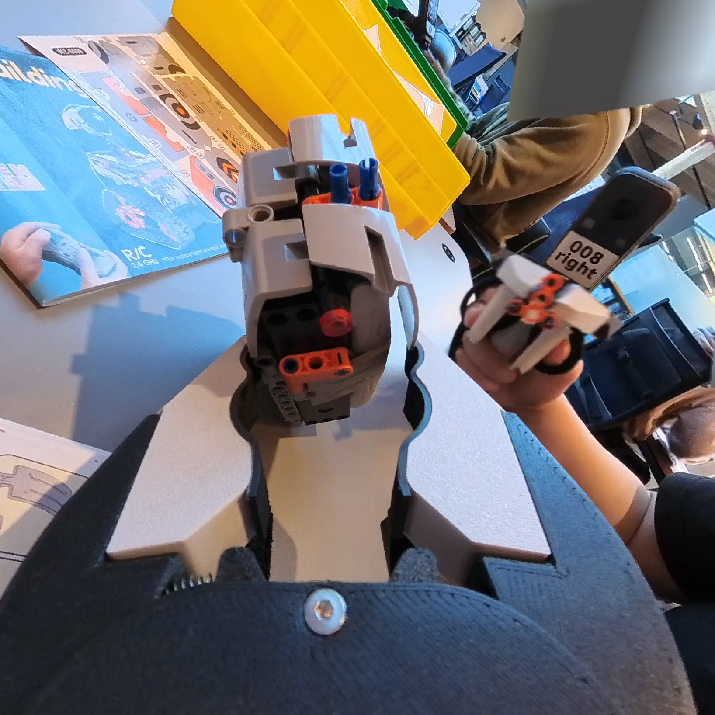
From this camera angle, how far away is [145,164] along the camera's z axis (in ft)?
0.62

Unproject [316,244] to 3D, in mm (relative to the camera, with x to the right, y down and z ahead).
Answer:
(-10, -28, 86)

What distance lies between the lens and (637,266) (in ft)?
16.35

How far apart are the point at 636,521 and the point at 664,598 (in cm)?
7.1

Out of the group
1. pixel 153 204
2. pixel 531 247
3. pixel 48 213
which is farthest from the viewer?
pixel 531 247

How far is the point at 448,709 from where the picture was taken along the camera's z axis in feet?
0.14

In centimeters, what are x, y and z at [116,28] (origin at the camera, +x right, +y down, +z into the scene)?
(-16.0, -21.7, 22.8)

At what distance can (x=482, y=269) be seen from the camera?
1091 mm

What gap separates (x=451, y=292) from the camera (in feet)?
1.60

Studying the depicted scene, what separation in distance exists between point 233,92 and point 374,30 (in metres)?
0.21

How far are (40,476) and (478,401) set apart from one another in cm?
13.2

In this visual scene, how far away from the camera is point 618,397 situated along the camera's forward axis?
1.54m

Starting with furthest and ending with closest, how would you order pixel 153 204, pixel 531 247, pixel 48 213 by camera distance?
pixel 531 247
pixel 153 204
pixel 48 213

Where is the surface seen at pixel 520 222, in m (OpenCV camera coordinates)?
(0.455, -0.379, 1.034)

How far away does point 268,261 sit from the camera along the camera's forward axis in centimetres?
8.8

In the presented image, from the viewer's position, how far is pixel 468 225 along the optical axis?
1.02 meters

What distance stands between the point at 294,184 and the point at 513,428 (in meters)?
0.09

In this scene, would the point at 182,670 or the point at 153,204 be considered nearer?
the point at 182,670

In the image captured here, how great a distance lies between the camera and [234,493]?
69 millimetres

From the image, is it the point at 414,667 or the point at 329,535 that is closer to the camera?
the point at 414,667

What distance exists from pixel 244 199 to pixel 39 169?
4.37 inches

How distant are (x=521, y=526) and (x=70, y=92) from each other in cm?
26.6

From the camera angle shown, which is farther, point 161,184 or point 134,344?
point 161,184
